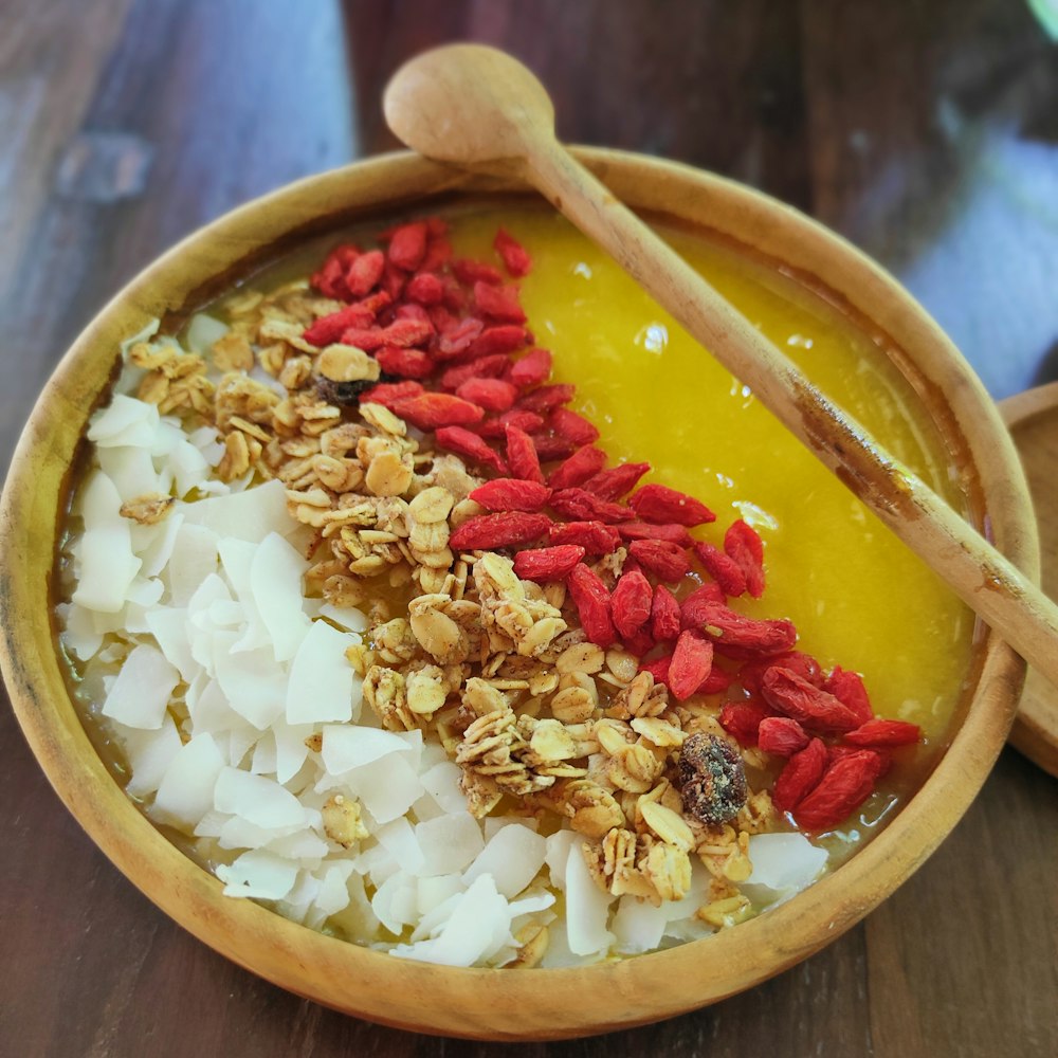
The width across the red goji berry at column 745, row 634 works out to 0.7cm.
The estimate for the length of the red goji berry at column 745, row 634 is 1.5cm.
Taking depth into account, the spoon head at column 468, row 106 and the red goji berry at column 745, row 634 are 11.2cm apart.
